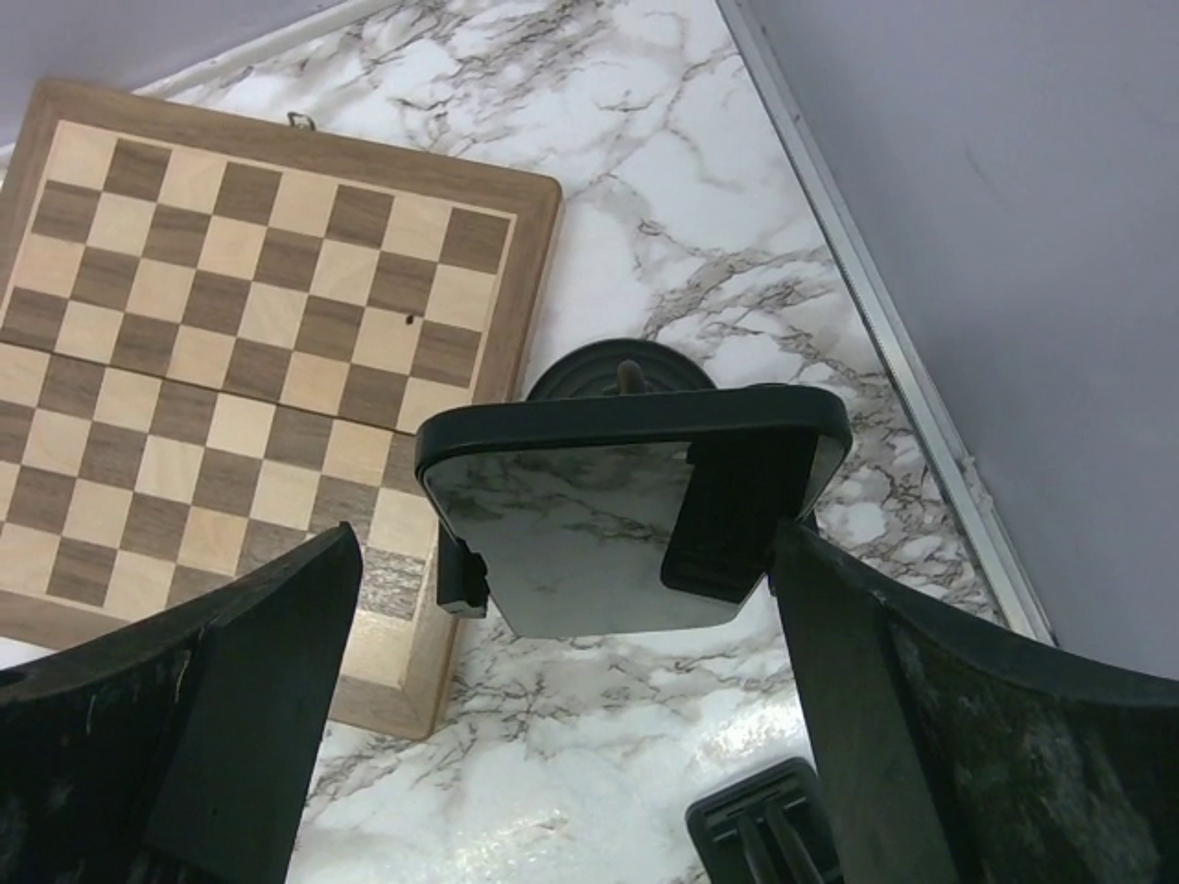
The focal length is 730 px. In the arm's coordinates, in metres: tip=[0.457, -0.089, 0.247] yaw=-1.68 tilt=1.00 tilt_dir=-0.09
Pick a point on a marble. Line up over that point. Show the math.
Marble: pixel (562, 768)
Spot straight below the gripper: (599, 539)
Gap right in the image ≈ -0.020 m
Gap up in the image ≈ -0.116 m
Image right, in the arm's axes = (cos(yaw), sin(yaw)) = (cos(-1.68), sin(-1.68)) = (-0.109, -0.994)
Image up, in the arm's axes = (-sin(yaw), cos(yaw)) = (0.994, -0.109)
Move = gap right × image right + gap up × image up = -0.020 × (-0.109, -0.994) + (-0.116) × (0.994, -0.109) = (-0.113, 0.033) m
Goal = tip + move = (0.457, -0.089) + (-0.113, 0.033) = (0.344, -0.056) m
Length of the move = √((-0.113)² + 0.033²) = 0.118 m
Lined up before the move (within 0.02 m)? 0.118 ≥ 0.02, so no
